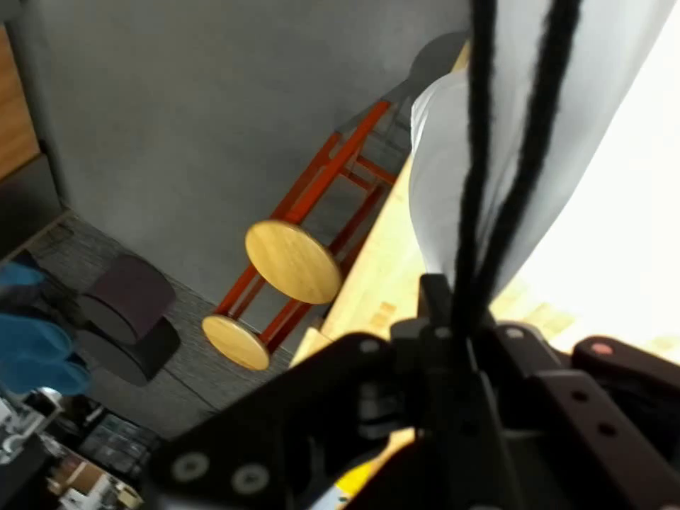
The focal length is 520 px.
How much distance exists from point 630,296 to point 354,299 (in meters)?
0.461

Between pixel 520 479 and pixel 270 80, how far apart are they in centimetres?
216.8

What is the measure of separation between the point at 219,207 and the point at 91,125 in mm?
887

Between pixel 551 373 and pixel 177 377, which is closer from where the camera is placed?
pixel 551 373

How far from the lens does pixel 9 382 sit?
4816mm

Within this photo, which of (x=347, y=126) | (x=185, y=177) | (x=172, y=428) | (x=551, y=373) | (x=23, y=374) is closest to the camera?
(x=551, y=373)

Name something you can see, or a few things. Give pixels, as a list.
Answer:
- pale cloth [576,118]

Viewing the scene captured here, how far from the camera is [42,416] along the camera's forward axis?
18.666ft

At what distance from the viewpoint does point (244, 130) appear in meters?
2.365

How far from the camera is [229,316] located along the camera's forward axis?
202.4 cm

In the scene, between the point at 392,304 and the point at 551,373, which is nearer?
the point at 551,373

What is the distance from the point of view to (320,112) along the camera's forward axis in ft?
6.813

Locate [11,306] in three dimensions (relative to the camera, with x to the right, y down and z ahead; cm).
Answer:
(-285.9, 44.8, 463.5)

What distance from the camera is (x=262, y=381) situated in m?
4.117

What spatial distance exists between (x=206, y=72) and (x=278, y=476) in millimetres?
2386

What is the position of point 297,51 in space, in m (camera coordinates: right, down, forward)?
(-0.156, -0.759, 1.940)

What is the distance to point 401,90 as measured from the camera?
1819mm

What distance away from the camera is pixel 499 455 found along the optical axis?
3.07 inches
